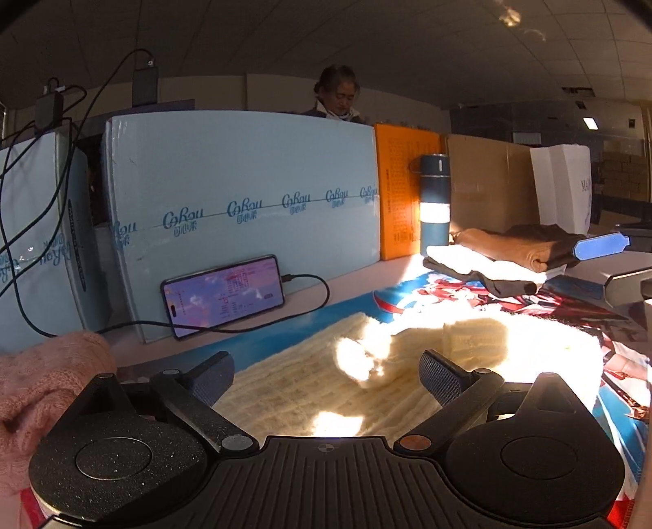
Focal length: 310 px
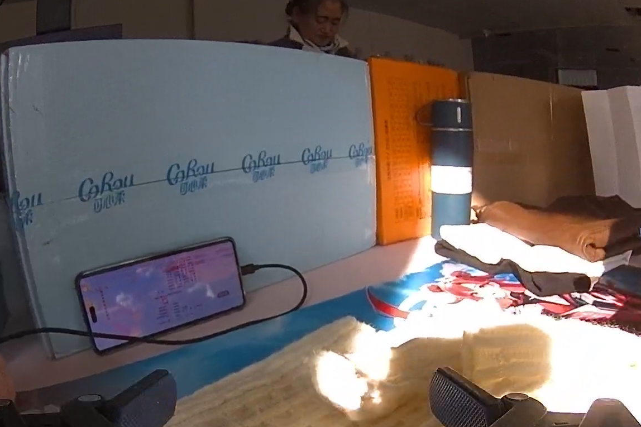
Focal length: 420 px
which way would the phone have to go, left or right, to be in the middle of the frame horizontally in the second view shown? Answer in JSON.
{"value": "right"}
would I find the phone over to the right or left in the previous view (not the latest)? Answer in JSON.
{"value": "left"}
